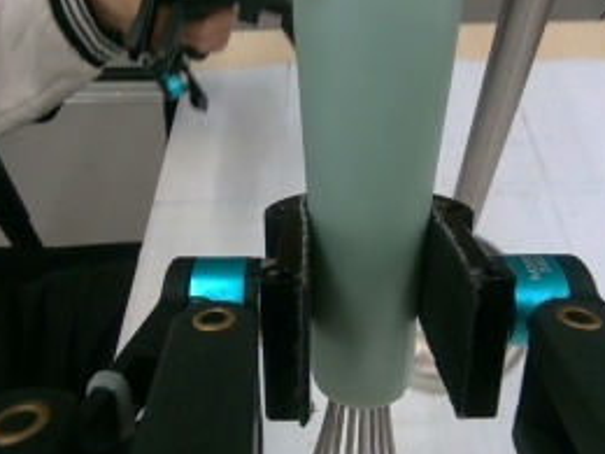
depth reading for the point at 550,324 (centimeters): 6.7
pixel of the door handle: Not in frame
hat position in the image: Not in view
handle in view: Yes
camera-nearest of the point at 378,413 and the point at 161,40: point at 378,413
